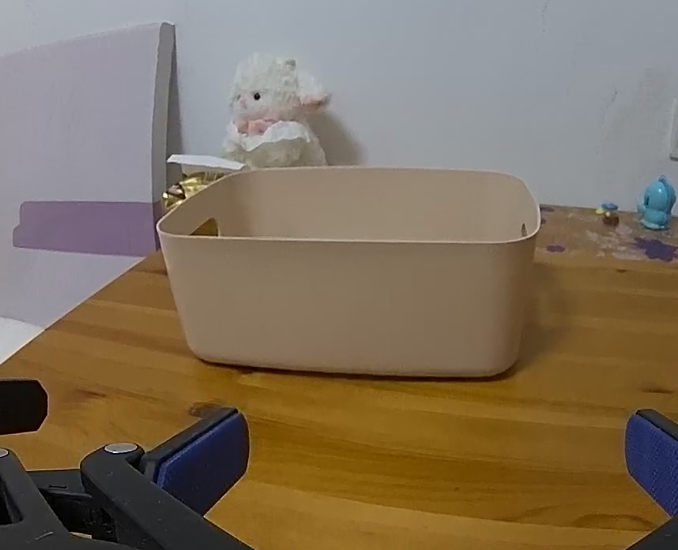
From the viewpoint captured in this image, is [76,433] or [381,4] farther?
[381,4]

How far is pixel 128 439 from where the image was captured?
0.405 meters

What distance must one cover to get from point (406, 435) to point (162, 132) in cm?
73.1

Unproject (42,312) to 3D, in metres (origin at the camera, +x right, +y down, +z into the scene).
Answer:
(-0.623, 0.076, 1.120)

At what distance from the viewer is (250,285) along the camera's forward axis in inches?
17.00

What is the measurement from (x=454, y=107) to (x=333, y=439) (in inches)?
22.94

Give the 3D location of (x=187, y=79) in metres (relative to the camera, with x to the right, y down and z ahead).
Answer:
(-0.267, -0.329, 0.950)

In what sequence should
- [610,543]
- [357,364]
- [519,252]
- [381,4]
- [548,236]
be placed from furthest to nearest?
[381,4] → [548,236] → [357,364] → [519,252] → [610,543]

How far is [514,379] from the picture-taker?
437 millimetres

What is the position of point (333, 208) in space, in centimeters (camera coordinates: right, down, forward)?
(-0.6, -6.8, 60.5)

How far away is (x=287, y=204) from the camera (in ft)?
2.015

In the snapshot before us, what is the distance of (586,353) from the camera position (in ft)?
1.503

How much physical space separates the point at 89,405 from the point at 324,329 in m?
0.206

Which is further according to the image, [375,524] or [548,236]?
[548,236]

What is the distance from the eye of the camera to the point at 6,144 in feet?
3.454

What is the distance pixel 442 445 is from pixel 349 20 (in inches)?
26.25

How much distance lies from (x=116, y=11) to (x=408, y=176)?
718 millimetres

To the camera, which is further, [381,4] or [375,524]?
[381,4]

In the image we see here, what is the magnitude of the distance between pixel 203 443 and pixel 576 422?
13.30 inches

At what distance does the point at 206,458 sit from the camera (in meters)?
0.113

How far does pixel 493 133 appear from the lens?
0.818 meters

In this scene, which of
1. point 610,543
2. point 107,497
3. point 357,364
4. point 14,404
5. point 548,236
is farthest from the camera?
point 548,236

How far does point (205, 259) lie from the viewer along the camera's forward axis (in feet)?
1.417
